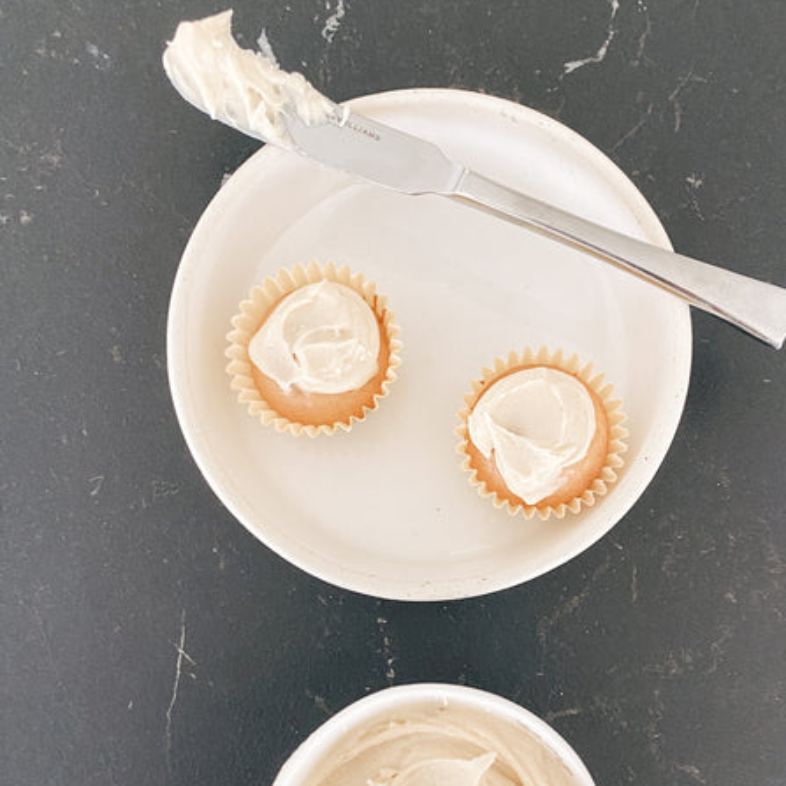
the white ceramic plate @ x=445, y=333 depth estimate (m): 0.480
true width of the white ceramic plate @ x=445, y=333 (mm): 191
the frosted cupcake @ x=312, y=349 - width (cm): 6.1
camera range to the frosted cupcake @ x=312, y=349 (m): 0.442
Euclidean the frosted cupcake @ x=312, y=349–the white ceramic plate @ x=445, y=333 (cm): 6.1
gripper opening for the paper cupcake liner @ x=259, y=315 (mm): 63
